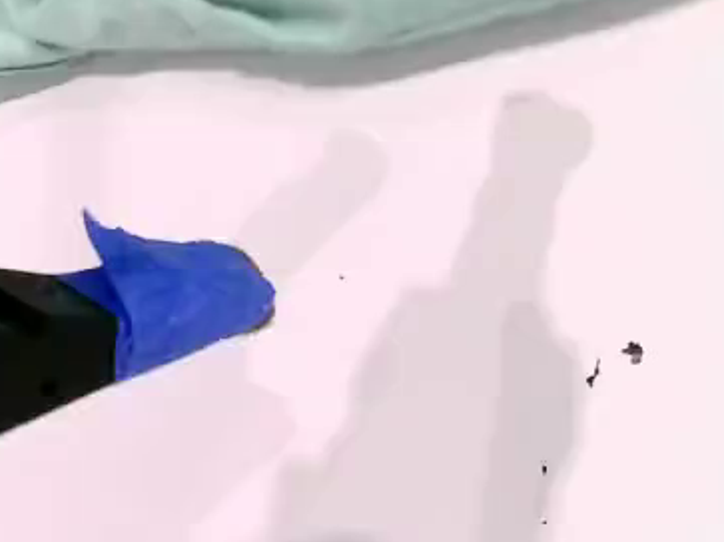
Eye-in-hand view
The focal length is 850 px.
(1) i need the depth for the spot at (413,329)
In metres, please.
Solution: The depth is 0.164 m.
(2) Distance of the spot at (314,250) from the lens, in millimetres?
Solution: The depth is 181 mm.
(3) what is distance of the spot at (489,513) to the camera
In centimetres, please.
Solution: That's 14.7 cm.
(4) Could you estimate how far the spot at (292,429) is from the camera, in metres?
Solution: Depth: 0.173 m.
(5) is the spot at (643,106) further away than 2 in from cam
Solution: Yes
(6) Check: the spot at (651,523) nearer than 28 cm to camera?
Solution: Yes
